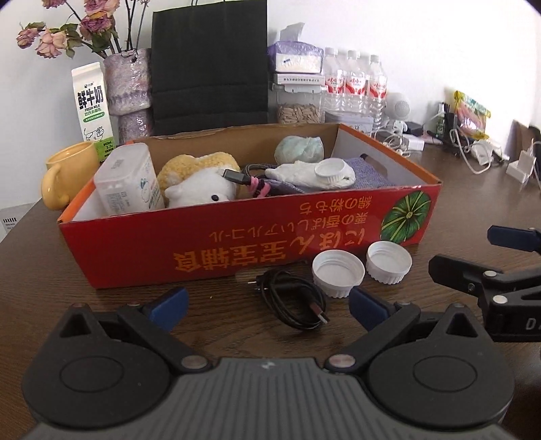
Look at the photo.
point-to-point distance the yellow mug seen at column 66, row 173–the white container seen at column 127, row 183: 217 mm
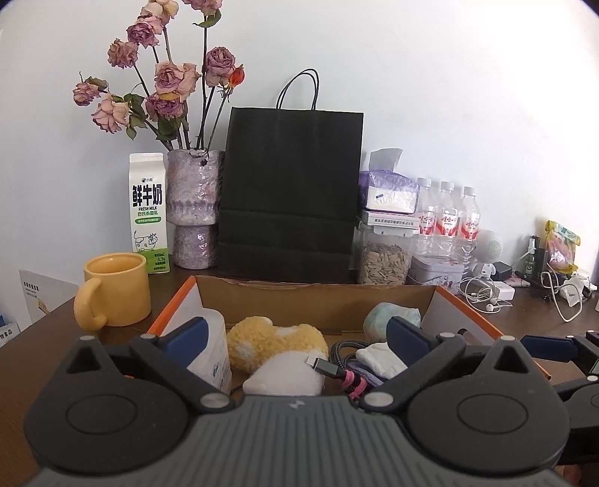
point-to-point distance the cardboard box seen at column 318, row 290–the spot at column 235, row 378: 145 mm
